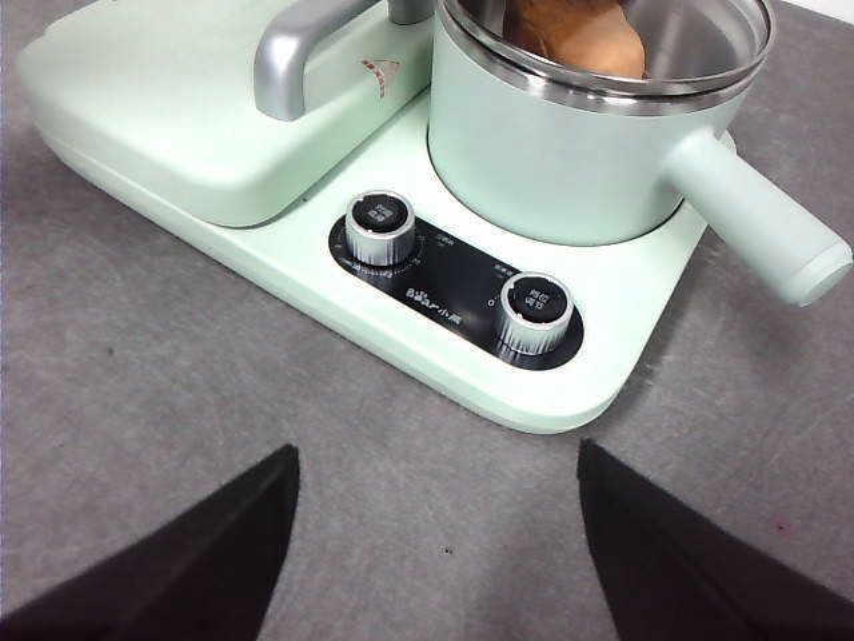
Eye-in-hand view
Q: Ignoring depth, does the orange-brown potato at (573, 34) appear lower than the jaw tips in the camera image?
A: no
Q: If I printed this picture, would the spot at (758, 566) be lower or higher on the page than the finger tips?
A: lower
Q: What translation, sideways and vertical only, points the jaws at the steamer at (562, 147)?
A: right 5.4cm, up 4.6cm
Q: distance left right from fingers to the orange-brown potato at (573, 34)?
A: right 6.4cm
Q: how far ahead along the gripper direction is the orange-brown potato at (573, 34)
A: 21.2cm
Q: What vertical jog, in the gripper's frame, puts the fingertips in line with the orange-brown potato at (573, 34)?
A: up 9.4cm
